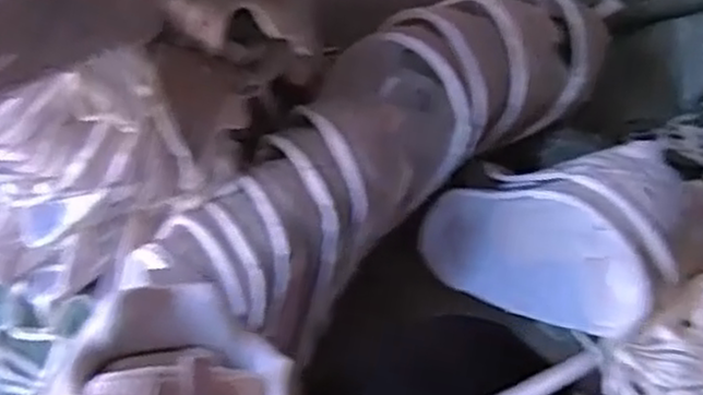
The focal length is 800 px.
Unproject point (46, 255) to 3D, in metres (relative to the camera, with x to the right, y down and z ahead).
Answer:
(-0.303, 0.058, 0.804)

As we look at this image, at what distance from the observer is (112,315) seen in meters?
0.365

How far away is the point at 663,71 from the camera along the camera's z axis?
0.862m

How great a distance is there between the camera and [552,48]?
2.615 ft

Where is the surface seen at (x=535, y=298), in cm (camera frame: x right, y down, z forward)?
(17.9, 9.8, 76.8)

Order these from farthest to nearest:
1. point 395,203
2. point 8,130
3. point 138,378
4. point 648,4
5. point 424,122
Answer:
point 648,4, point 424,122, point 395,203, point 8,130, point 138,378

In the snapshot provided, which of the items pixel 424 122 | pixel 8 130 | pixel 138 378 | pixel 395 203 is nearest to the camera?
pixel 138 378

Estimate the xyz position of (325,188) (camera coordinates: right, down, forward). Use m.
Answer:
(-0.021, -0.008, 0.670)

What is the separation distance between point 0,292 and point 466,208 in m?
0.485

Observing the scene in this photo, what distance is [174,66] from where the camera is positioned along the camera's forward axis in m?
0.639

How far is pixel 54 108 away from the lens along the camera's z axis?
60.7 centimetres

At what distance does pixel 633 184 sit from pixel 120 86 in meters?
0.425

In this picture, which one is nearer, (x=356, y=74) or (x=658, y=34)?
(x=356, y=74)

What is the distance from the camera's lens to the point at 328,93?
0.772 m

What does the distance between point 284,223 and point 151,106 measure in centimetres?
14.3

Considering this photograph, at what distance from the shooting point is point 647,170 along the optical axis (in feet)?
2.201

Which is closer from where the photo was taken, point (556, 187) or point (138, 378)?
point (138, 378)

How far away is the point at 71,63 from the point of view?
1.746 feet

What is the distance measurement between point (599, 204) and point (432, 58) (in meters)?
0.202

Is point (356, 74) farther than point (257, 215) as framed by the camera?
Yes

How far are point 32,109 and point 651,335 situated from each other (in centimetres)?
55.9

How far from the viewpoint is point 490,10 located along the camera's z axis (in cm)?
74.9

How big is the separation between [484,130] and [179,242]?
290 mm
